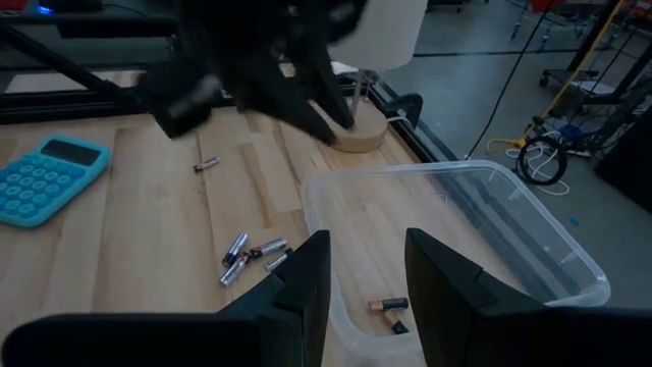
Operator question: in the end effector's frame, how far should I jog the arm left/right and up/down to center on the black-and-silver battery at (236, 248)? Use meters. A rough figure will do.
0.13 meters left; 0.17 meters down
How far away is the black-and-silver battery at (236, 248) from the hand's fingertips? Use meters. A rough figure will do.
0.35 meters
